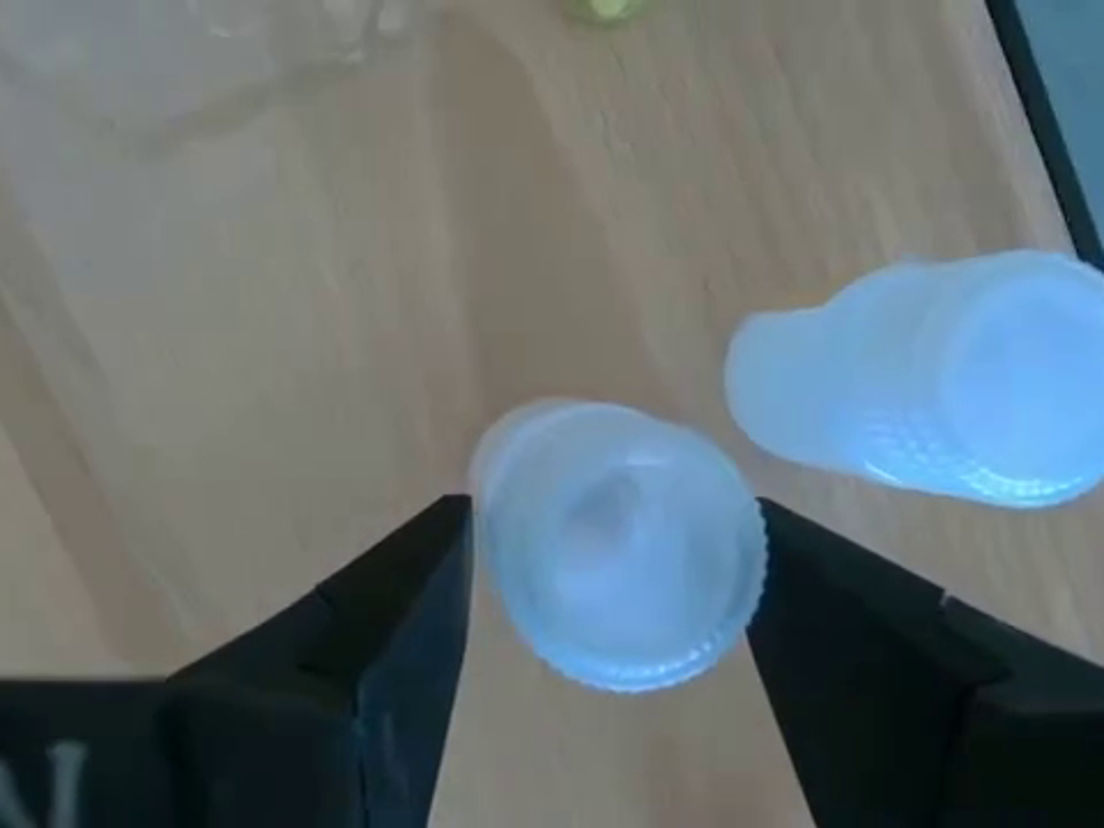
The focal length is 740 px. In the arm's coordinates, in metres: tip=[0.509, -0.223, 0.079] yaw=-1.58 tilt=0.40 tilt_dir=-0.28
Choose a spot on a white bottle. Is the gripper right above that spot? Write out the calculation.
White bottle: pixel (615, 541)
Where the gripper would land: (603, 532)
Error right in the picture ≈ -0.002 m
Error up in the picture ≈ 0.001 m
Picture right, in the arm's axes = (cos(yaw), sin(yaw)) = (cos(-1.58), sin(-1.58)) = (-0.009, -1.000)
Picture up, in the arm's axes = (-sin(yaw), cos(yaw)) = (1.000, -0.009)
Move = error right × picture right + error up × picture up = -0.002 × (-0.009, -1.000) + 0.001 × (1.000, -0.009) = (0.001, 0.002) m
Target = tip + move = (0.509, -0.223) + (0.001, 0.002) = (0.510, -0.221) m
Distance to move = √(0.001² + 0.002²) = 0.002 m
Lined up (within 0.02 m)? 0.002 < 0.02, so yes
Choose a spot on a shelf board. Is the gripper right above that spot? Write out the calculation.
Shelf board: pixel (146, 346)
Where the gripper would land: (603, 532)
Error right in the picture ≈ -0.077 m
Error up in the picture ≈ 0.029 m
Picture right, in the arm's axes = (cos(yaw), sin(yaw)) = (cos(-1.58), sin(-1.58)) = (-0.009, -1.000)
Picture up, in the arm's axes = (-sin(yaw), cos(yaw)) = (1.000, -0.009)
Move = error right × picture right + error up × picture up = -0.077 × (-0.009, -1.000) + 0.029 × (1.000, -0.009) = (0.030, 0.077) m
Target = tip + move = (0.509, -0.223) + (0.030, 0.077) = (0.539, -0.146) m
Distance to move = √(0.030² + 0.077²) = 0.083 m
Lined up (within 0.02 m)? 0.083 ≥ 0.02, so no
